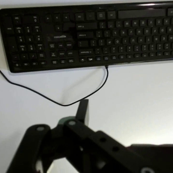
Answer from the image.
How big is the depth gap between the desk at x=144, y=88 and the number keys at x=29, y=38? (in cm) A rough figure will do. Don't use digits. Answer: eight centimetres
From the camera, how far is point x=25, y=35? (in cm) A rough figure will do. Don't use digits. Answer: forty centimetres
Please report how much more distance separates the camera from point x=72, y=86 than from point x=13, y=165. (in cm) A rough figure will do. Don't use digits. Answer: thirty-eight centimetres
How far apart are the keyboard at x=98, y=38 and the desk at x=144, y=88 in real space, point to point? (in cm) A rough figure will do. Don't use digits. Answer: nineteen centimetres
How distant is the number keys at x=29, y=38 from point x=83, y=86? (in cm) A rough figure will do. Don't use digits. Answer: seventeen centimetres
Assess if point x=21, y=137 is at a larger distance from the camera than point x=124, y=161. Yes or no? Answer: yes
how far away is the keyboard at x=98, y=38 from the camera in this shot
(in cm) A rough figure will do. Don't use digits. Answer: forty-one centimetres
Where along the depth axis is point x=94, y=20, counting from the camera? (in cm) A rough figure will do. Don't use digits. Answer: forty centimetres
